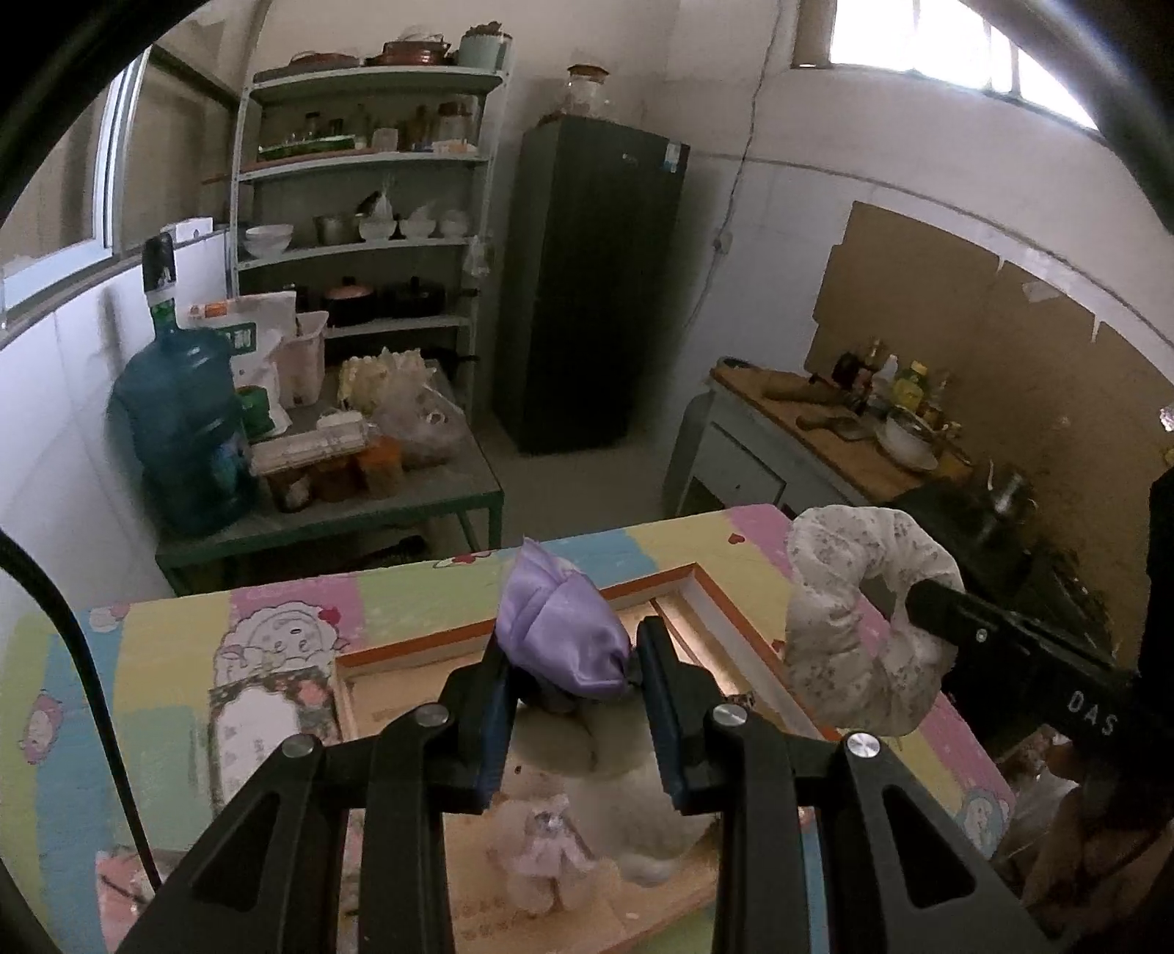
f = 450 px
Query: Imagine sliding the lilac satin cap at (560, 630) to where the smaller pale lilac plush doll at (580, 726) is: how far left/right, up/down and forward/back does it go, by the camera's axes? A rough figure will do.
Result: right by 0 cm, down by 3 cm and forward by 0 cm
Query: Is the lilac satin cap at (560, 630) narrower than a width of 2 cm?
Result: no
